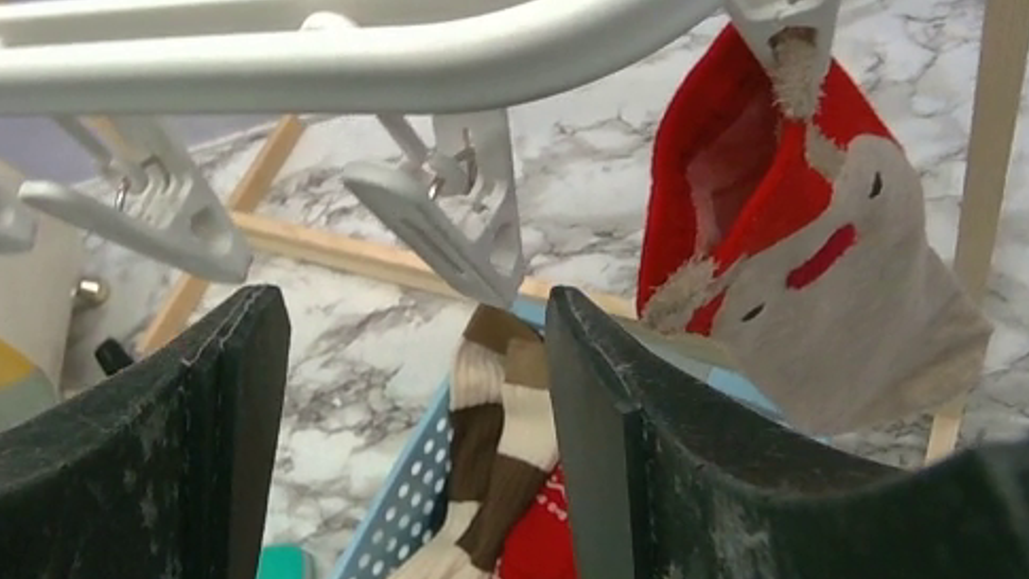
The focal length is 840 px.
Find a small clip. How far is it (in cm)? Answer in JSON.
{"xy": [166, 217], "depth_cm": 17.0}
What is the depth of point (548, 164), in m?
0.68
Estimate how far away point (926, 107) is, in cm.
57.5
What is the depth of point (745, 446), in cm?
7.6
